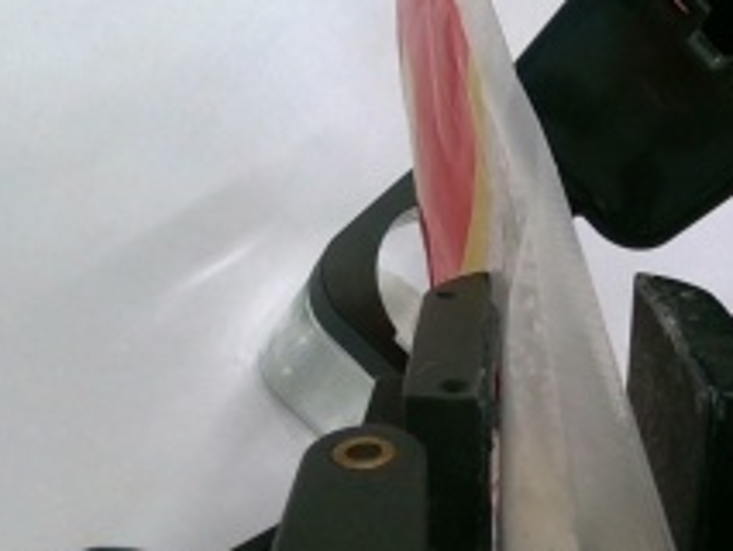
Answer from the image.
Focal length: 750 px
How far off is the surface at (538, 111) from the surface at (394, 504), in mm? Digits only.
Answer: 180
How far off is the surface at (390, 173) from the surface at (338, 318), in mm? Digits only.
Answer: 136
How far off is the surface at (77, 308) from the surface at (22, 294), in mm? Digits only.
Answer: 16
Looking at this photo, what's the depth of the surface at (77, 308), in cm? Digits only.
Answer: 26.5
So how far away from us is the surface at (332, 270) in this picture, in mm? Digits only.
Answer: 210
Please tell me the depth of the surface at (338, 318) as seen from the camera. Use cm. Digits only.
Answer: 20.6
